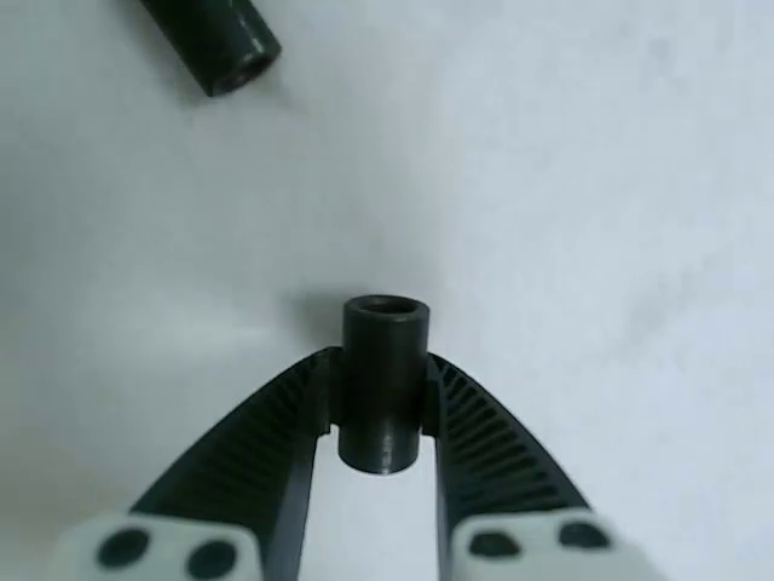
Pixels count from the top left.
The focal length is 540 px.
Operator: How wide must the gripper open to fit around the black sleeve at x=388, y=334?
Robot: 2.2 centimeters
